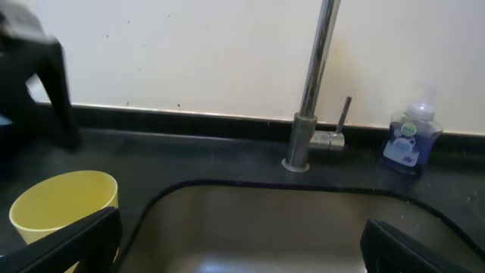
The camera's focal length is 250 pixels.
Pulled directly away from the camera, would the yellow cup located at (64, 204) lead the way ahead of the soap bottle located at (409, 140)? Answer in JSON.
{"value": "no"}

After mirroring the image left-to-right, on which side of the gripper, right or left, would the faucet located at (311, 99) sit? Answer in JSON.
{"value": "left"}

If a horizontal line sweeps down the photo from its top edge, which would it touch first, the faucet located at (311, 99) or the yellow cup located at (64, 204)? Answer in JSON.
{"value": "the faucet"}

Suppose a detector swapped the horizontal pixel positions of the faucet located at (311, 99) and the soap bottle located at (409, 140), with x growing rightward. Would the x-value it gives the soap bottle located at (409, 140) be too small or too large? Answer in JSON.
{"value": "too small"}

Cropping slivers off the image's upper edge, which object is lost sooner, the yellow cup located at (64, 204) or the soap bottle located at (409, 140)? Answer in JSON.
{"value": "the soap bottle"}

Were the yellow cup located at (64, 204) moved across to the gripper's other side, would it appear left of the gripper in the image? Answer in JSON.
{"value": "no"}

